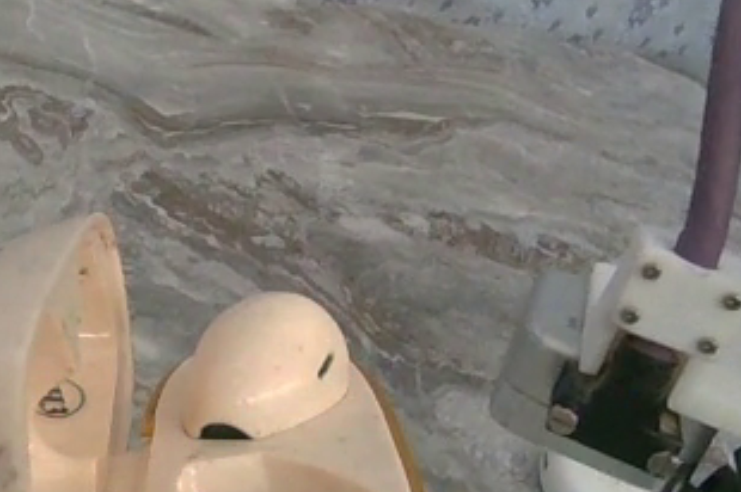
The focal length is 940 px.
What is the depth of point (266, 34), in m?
0.544
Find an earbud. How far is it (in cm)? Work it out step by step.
Location: (268, 366)
Edge pixels: (190, 366), (350, 366)
Apparent span = 350 − 190 = 160 px
Real span ≈ 1.5 cm
Distance from the camera = focal length × real span / apparent span = 940 × 1.5 / 160 = 8.8 cm
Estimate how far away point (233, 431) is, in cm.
7.7
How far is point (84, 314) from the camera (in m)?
0.087
